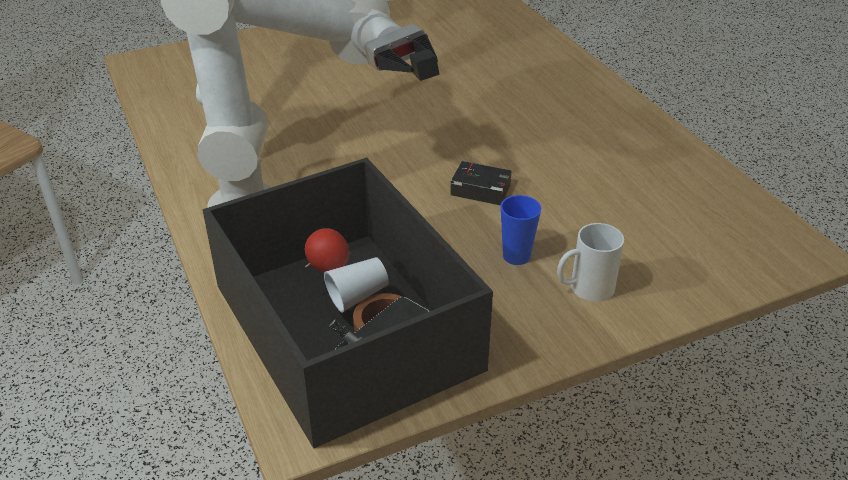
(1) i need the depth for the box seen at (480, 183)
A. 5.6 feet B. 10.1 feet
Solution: A
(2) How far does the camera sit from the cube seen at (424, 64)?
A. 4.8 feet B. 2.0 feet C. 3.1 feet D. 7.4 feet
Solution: A
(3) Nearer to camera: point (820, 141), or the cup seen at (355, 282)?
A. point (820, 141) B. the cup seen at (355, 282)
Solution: B
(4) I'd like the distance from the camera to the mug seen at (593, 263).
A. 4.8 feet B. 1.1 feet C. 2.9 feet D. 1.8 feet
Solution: A
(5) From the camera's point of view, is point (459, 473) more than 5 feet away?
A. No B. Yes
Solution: B
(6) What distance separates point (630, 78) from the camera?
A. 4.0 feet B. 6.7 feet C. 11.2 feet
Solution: C
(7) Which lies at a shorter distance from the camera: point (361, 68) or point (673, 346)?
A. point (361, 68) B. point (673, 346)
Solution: B
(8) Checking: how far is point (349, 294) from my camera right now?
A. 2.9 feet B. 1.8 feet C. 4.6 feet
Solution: C
